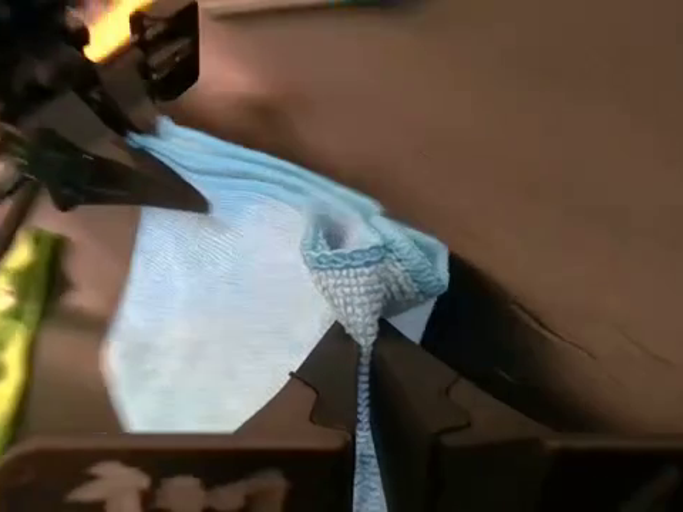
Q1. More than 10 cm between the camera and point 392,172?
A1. Yes

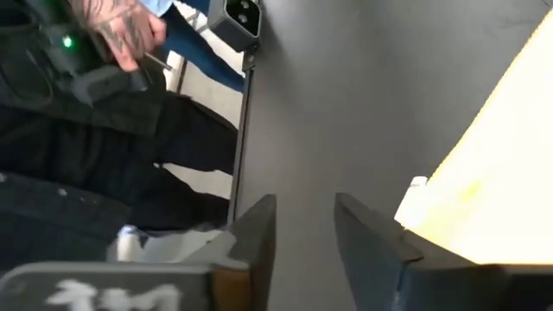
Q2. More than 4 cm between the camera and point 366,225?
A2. Yes

